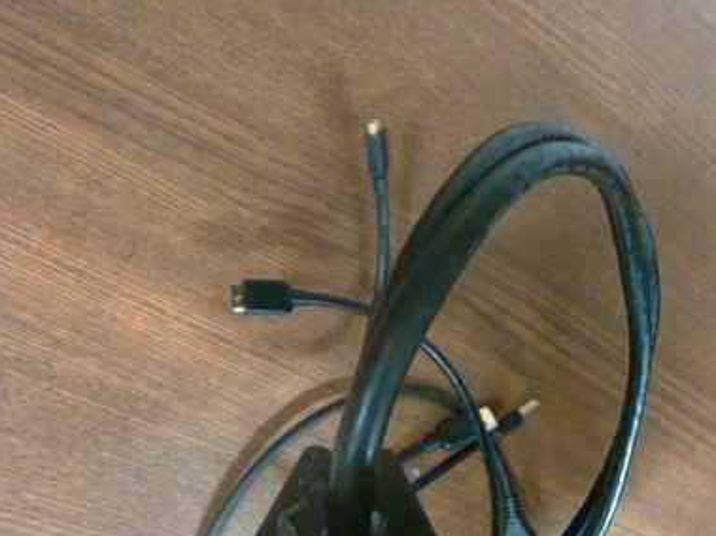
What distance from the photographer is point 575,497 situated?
1.223 ft

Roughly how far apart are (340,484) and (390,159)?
26.7 centimetres

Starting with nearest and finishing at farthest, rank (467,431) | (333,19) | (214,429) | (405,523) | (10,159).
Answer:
(405,523), (10,159), (214,429), (333,19), (467,431)

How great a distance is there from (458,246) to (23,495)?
0.258 meters

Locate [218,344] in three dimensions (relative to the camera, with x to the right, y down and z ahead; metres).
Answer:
(-0.066, 0.036, 0.292)

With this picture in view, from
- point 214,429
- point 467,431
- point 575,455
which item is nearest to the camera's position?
point 214,429

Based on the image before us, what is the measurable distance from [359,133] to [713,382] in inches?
11.94

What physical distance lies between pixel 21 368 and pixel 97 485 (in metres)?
0.061

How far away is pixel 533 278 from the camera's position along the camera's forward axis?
1.191 feet

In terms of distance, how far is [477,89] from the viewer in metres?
0.349

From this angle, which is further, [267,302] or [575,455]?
[575,455]

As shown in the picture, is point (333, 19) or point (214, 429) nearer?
point (214, 429)

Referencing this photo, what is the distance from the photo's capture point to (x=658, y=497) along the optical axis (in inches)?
15.73

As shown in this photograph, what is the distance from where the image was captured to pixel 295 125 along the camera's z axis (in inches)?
12.12

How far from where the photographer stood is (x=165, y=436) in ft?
0.926

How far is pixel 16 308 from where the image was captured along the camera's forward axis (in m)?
0.259

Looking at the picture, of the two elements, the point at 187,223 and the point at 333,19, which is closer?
the point at 187,223

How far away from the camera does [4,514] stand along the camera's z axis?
25.7cm

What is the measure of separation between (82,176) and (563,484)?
1.037ft

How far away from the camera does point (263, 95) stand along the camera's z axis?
0.301 metres

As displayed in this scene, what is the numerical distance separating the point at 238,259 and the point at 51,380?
97 mm

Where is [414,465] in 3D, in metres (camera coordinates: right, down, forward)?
(0.031, 0.106, 0.331)

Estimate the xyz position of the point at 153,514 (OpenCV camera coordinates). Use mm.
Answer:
(-93, 113, 280)
